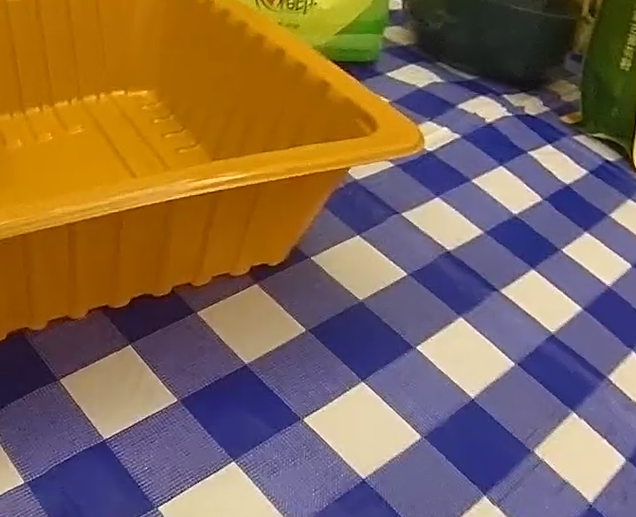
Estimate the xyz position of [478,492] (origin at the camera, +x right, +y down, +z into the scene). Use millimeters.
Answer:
(51, 69, 206)

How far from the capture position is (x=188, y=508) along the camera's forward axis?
184 mm

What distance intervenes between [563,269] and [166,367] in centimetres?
18.1

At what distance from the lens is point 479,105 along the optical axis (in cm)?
40.7

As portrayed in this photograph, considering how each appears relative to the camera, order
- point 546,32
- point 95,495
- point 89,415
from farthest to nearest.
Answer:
point 546,32 → point 89,415 → point 95,495

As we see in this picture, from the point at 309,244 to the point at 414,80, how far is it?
0.187m

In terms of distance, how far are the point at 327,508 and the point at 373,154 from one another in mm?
106

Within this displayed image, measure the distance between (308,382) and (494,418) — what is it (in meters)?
0.064

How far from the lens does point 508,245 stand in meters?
0.309

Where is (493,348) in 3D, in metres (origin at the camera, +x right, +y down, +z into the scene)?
(0.065, 0.031, 0.256)

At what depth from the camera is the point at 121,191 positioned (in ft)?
0.594

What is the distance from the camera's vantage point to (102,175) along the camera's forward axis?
0.299 m

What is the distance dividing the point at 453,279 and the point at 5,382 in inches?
6.82

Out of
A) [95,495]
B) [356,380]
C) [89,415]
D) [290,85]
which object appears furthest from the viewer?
[290,85]

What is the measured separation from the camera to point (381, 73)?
42.7 centimetres

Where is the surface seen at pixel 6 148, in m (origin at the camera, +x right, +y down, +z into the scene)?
(-0.143, -0.056, 0.309)

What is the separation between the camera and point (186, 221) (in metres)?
0.213

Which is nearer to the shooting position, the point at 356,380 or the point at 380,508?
the point at 380,508

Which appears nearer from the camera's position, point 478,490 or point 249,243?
point 478,490

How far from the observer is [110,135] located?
0.325m

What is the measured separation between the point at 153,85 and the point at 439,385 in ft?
0.723

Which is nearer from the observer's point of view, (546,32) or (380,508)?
(380,508)

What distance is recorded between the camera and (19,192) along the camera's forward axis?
28.2cm
